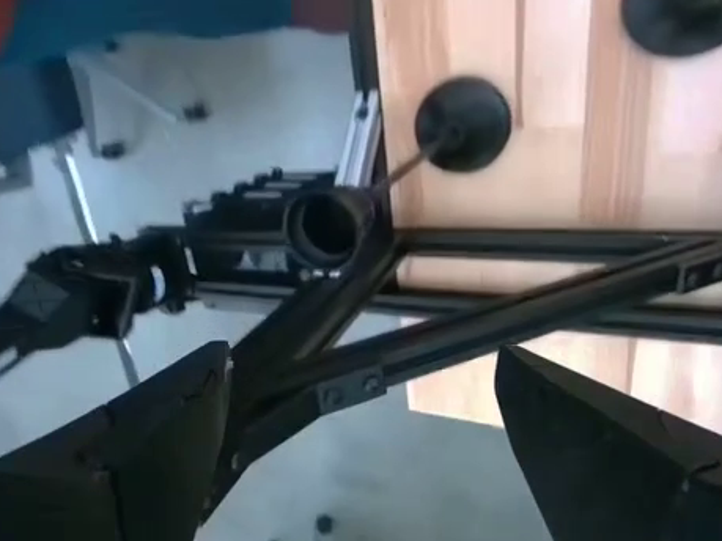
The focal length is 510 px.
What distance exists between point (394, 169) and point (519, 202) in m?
0.10

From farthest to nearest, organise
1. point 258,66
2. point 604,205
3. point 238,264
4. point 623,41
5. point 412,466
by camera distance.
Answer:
point 412,466
point 258,66
point 238,264
point 604,205
point 623,41

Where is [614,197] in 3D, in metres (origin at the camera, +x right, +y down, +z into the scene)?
(0.167, -0.049, 0.354)

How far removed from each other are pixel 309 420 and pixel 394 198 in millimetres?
236

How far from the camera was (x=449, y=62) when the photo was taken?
36.0cm

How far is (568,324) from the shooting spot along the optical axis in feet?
0.89

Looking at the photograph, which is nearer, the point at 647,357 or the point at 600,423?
the point at 600,423

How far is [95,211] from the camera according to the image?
62.85 inches

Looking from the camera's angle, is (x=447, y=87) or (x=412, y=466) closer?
(x=447, y=87)

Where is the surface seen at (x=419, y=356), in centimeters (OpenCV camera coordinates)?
(2.5, 3.8, 22.9)

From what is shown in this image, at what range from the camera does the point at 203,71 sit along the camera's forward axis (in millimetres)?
1268

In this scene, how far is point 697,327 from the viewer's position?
346 mm

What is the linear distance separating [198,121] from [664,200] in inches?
47.83

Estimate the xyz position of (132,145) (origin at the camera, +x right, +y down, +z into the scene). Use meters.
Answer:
(-0.668, -0.366, 1.439)

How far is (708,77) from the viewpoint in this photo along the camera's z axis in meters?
0.31

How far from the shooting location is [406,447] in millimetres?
1385

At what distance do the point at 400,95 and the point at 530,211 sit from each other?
12.7 centimetres

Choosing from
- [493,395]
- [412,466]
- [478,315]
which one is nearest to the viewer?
[478,315]

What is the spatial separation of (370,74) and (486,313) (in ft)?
0.71

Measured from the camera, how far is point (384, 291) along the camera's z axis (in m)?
0.42

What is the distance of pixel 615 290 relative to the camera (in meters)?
0.29

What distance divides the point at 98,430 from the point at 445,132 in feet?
1.11

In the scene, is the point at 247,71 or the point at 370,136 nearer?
the point at 370,136
